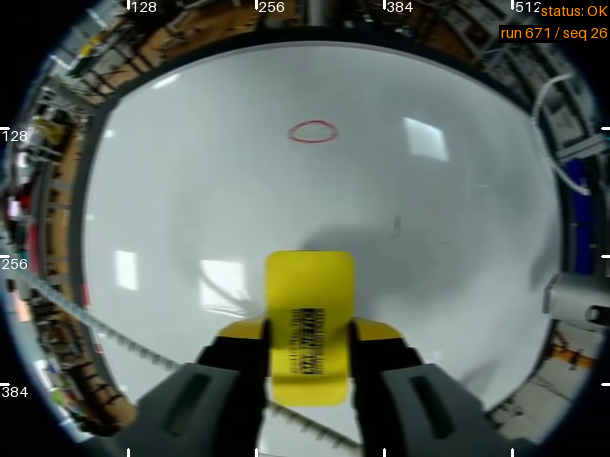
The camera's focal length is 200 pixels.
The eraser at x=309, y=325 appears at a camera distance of 9 cm.
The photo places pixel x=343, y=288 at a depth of 10 cm.
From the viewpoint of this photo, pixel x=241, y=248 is 16 cm away.
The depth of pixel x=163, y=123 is 17 cm.
